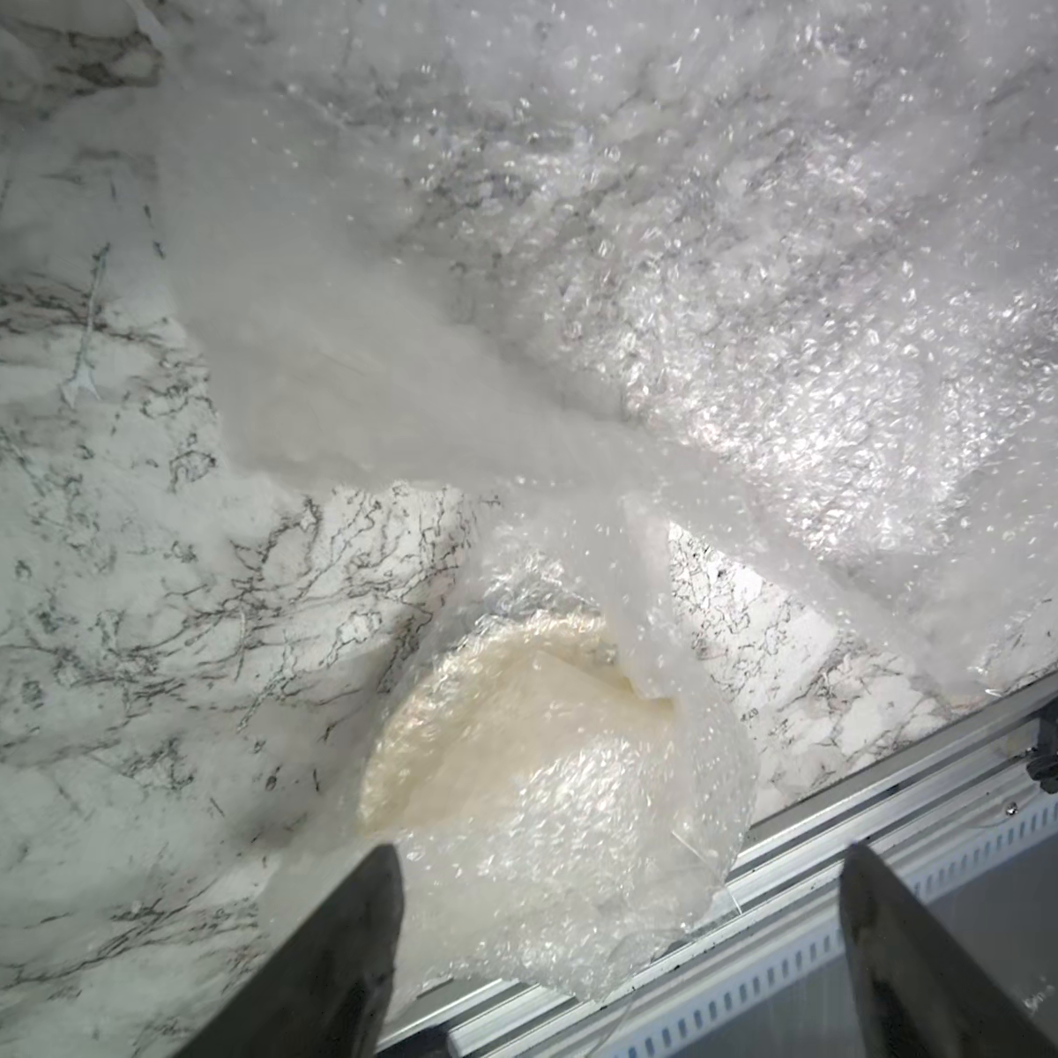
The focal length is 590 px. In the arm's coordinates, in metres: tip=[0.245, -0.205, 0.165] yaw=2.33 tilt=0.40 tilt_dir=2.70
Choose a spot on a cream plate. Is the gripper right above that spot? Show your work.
Cream plate: pixel (523, 724)
Spot straight below the gripper: (462, 552)
Offset right in the picture ≈ 0.013 m
Offset up in the picture ≈ -0.054 m
Picture right, in the arm's axes = (cos(yaw), sin(yaw)) = (cos(2.33), sin(2.33)) = (-0.688, 0.725)
Picture up, in the arm's axes = (-sin(yaw), cos(yaw)) = (-0.725, -0.688)
Move = offset right × picture right + offset up × picture up = 0.013 × (-0.688, 0.725) + (-0.054) × (-0.725, -0.688) = (0.030, 0.047) m
Target = tip + move = (0.245, -0.205) + (0.030, 0.047) = (0.275, -0.158) m
Length of the move = √(0.030² + 0.047²) = 0.056 m
Lined up (within 0.02 m)? 0.056 ≥ 0.02, so no
